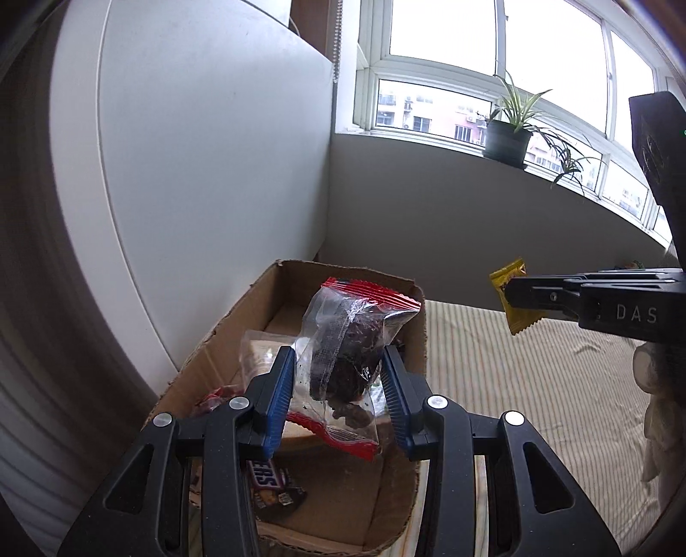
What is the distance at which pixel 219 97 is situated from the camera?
19.5 cm

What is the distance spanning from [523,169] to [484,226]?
211mm

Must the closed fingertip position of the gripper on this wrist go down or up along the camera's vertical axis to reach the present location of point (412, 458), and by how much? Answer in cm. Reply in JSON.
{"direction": "down", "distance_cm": 1.8}

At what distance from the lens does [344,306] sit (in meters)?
0.115

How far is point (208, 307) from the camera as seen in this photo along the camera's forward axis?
26.3cm

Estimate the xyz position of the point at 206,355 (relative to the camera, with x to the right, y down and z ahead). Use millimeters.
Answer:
(-107, 58, 190)

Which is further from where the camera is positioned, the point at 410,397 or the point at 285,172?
the point at 285,172

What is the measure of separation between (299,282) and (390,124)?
127.4cm

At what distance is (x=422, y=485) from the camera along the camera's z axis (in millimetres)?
154

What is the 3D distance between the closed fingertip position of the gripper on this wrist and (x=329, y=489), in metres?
0.116

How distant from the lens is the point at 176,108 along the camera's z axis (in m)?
0.148

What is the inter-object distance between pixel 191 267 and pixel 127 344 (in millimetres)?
102

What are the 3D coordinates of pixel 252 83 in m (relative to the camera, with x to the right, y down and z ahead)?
(-0.103, -0.243, 0.238)

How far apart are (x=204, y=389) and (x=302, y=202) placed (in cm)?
41.9

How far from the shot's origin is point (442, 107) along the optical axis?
1084mm

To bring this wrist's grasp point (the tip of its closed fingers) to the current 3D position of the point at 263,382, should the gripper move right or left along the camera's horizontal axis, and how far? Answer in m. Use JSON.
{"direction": "left", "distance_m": 0.027}

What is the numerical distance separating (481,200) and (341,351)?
2.298ft

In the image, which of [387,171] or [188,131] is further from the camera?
[387,171]

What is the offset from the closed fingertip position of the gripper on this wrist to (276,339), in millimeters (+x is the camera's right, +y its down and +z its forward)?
(-46, 7, 62)

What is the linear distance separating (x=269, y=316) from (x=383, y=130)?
1263mm

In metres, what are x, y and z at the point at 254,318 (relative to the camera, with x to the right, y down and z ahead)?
(-0.087, 0.034, 0.262)

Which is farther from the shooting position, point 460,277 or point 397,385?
point 460,277

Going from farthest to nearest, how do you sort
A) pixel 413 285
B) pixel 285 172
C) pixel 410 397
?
pixel 285 172 > pixel 413 285 > pixel 410 397

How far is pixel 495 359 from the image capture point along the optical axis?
265 mm

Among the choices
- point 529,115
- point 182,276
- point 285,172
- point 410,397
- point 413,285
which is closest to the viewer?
point 410,397

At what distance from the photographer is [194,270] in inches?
9.09

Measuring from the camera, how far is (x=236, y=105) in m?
0.227
